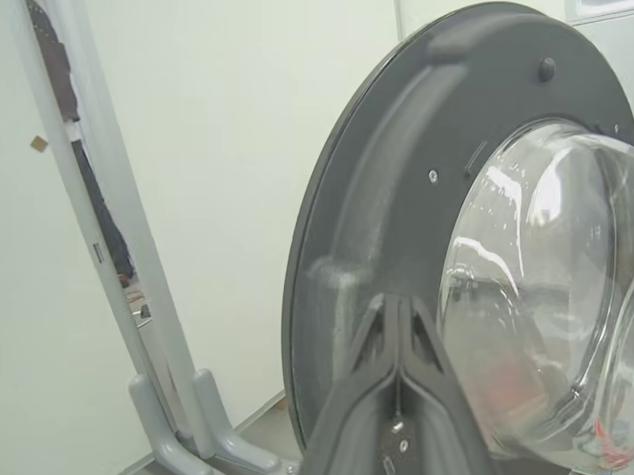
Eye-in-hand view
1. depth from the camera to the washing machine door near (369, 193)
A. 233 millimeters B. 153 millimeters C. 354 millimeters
A.
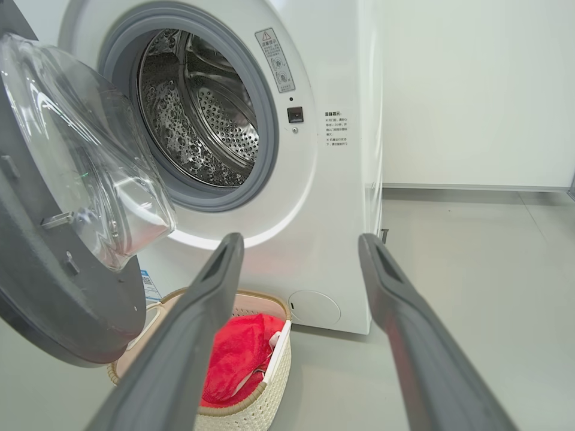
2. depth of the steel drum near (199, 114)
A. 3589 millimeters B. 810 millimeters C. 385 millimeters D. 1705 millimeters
B.
